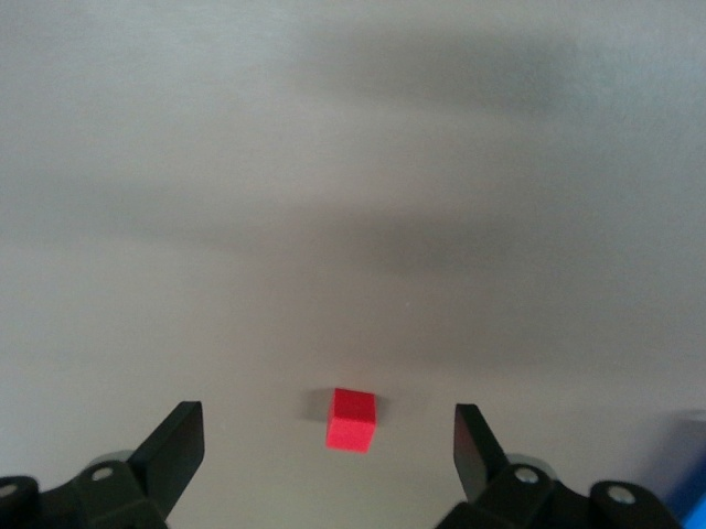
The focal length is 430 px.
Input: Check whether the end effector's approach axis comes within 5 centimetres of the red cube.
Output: No.
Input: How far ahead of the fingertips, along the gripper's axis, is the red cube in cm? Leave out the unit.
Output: 18.0
